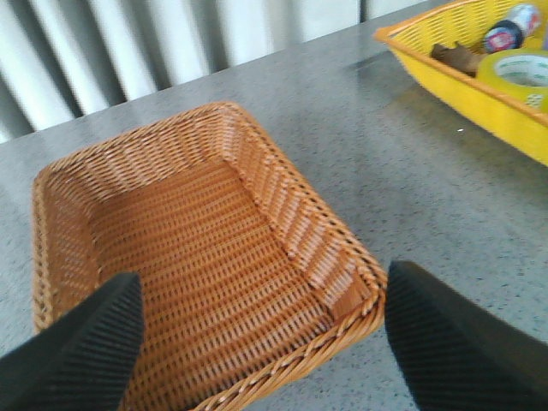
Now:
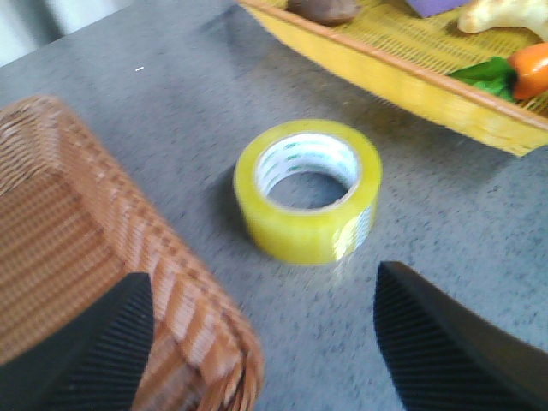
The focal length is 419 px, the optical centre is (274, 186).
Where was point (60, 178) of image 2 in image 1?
[227, 164]
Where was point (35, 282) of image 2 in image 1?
[203, 231]
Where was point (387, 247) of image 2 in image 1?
[500, 258]
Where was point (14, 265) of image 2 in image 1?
[189, 217]
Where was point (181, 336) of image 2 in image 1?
[317, 286]
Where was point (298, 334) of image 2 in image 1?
hidden
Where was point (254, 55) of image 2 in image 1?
[389, 96]
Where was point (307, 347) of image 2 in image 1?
hidden
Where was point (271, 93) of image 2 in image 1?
[402, 126]
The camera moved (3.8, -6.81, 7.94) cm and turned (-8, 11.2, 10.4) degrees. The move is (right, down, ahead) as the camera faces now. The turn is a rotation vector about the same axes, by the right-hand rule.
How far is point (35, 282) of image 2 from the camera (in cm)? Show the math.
In image 1: (203, 231)
Lens distortion: small
Without the rotation = (203, 231) rotated by (8, -11.2, -10.4) degrees = (120, 194)
Parallax in y = 194 - 282 = -88 px
Pixels from centre = 194 - 186 = 8 px
Depth = (focal length · move down - pixels from centre · move ahead) / parallax = (419 · (-6.81) - 8 · 7.94) / (-88) = (-2853.39 - 63.52) / (-88) = -2916.91 / (-88) = 33.1 cm
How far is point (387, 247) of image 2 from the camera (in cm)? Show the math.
In image 1: (500, 258)
Lens distortion: small
Without the rotation = (500, 258) rotated by (8, -11.2, -10.4) degrees = (405, 164)
Parallax in y = 164 - 247 = -83 px
Pixels from centre = 164 - 186 = -22 px
Depth = (focal length · move down - pixels from centre · move ahead) / parallax = (419 · (-6.81) - (-22) · 7.94) / (-83) = (-2853.39 - (-174.68)) / (-83) = -2678.71 / (-83) = 32.3 cm
